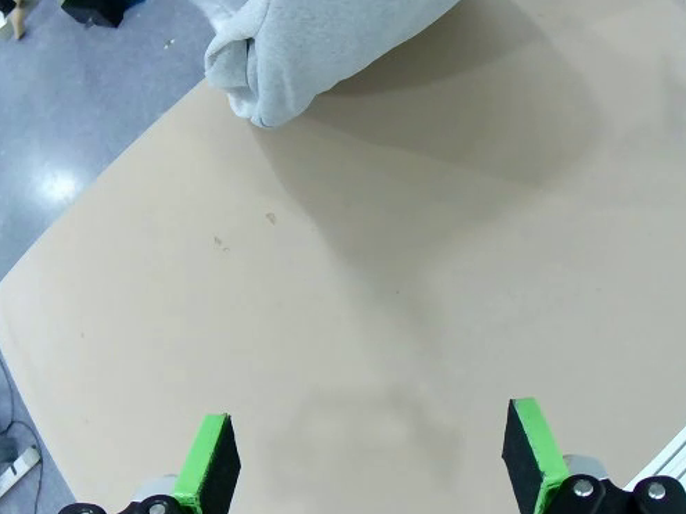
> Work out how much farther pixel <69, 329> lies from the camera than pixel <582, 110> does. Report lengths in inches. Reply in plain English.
My estimate is 2.7 inches.
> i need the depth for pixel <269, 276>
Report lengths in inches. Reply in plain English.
Its depth is about 18.1 inches.
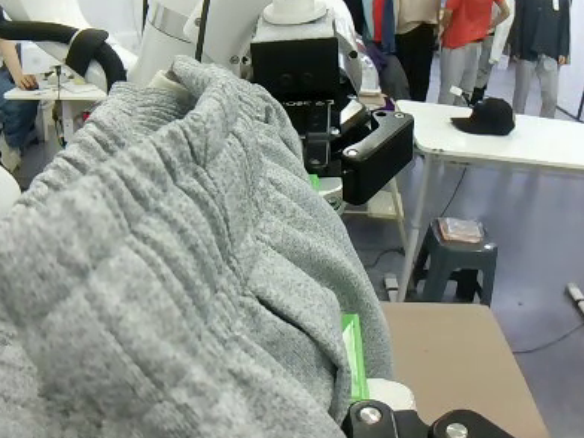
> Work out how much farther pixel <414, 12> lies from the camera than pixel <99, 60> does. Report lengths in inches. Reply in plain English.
My estimate is 130.2 inches.
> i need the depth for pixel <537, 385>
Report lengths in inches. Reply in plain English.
Its depth is about 75.4 inches.
